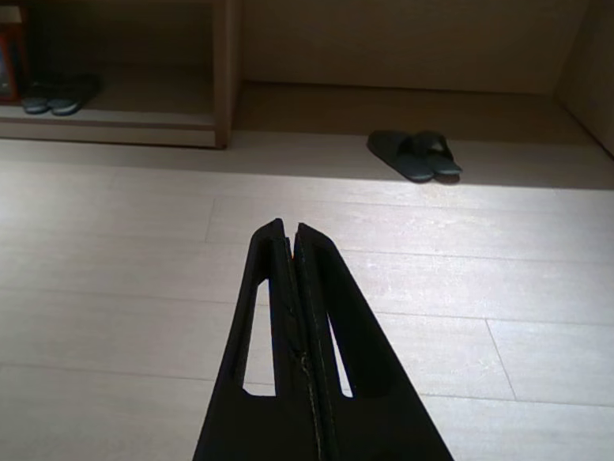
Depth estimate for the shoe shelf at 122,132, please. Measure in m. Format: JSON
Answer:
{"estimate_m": 1.53}
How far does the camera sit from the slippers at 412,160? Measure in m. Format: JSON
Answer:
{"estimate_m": 1.47}
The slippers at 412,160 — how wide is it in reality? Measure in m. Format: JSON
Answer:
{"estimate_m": 0.22}
